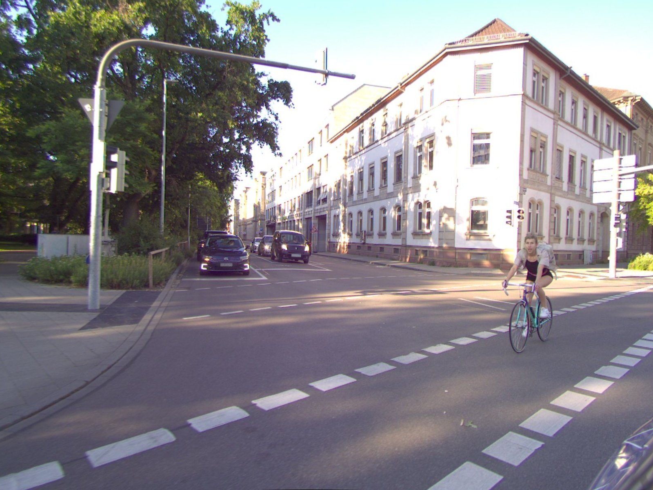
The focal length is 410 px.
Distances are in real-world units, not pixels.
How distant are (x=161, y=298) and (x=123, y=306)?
118 centimetres

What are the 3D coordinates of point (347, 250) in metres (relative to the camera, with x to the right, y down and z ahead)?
(2.09, 0.51, 40.19)

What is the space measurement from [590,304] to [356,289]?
18.7 ft

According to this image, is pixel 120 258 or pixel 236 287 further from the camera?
pixel 120 258

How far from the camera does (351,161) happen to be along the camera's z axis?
39.7 meters

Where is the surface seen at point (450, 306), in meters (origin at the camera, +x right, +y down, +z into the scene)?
(2.72, 1.29, 9.02)

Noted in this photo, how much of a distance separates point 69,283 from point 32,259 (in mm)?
2241

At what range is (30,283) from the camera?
10.6 metres

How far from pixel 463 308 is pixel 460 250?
1546 cm

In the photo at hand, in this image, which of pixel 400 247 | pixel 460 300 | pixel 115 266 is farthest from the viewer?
pixel 400 247

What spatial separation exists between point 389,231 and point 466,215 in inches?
336

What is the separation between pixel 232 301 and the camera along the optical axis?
29.4 feet

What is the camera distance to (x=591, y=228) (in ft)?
102

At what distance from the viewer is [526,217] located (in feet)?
75.7

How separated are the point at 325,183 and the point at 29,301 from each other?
41207mm

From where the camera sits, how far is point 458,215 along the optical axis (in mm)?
23460

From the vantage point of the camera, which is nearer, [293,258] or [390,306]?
[390,306]

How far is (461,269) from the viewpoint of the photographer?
21.4 m

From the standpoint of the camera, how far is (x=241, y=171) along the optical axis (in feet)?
107

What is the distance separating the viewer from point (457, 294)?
432 inches

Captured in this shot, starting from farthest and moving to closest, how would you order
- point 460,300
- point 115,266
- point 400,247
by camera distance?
point 400,247 → point 115,266 → point 460,300

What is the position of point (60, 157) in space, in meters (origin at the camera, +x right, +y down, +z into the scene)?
(-7.81, -2.49, 11.61)

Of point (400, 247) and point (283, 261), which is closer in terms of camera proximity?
point (283, 261)
